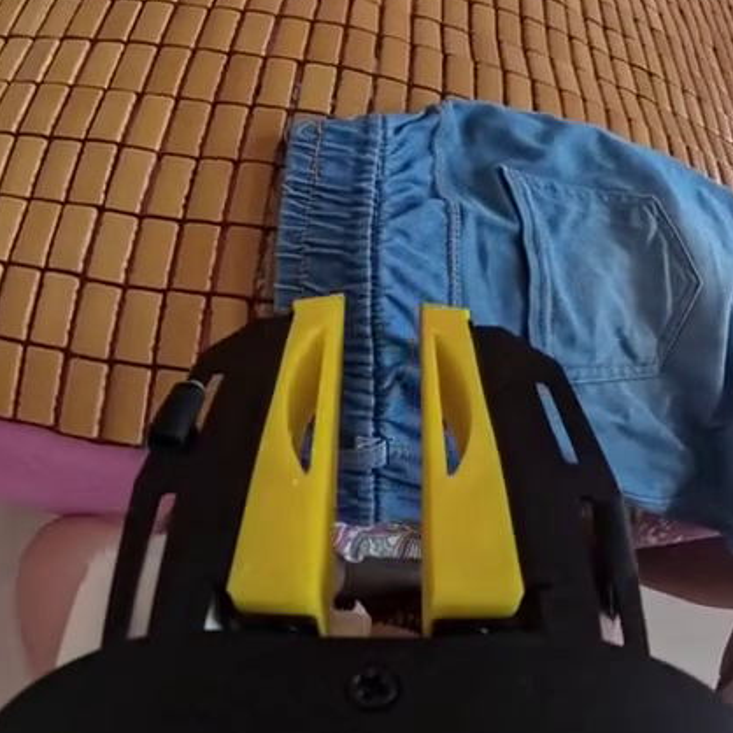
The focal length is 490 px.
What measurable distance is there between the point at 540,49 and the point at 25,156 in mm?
399

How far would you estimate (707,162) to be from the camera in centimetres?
38.0

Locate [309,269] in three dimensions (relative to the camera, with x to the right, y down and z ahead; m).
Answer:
(-0.030, -0.050, 0.252)

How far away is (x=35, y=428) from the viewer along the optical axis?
0.229 m

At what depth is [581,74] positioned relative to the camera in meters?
0.350

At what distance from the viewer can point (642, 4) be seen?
1.325 feet

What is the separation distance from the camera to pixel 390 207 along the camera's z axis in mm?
257

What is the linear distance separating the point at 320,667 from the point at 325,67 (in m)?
0.334

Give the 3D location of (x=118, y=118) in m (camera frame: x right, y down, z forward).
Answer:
(-0.156, -0.147, 0.256)

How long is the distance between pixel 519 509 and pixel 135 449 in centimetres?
22.2

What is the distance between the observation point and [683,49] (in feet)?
1.343

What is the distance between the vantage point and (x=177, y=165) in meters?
0.261

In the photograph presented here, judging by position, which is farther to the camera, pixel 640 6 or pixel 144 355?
pixel 640 6

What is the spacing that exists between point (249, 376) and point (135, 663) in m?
0.056

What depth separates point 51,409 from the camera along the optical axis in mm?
231

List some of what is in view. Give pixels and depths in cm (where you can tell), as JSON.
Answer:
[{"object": "bamboo mat", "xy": [71, 23], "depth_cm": 25.5}, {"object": "light blue jeans", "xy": [595, 283]}]

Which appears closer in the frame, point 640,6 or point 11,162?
point 11,162

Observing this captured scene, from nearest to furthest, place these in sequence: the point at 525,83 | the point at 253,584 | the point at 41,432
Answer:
the point at 253,584, the point at 41,432, the point at 525,83
